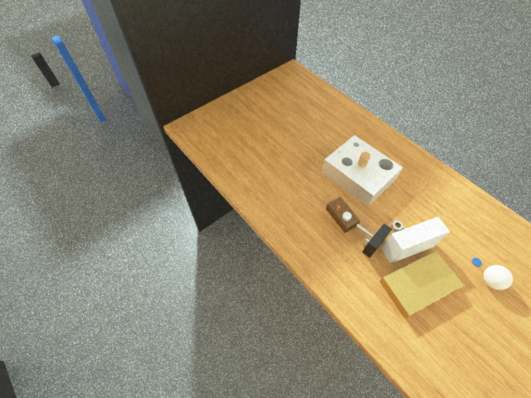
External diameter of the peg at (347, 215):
2 centimeters
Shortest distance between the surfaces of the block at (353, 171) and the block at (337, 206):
5 centimeters
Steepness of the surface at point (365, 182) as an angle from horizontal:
1 deg
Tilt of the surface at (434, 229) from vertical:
90 deg
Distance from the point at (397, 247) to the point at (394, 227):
11 centimeters
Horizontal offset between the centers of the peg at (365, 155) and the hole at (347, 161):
4 centimeters
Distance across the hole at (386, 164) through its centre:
4 centimeters
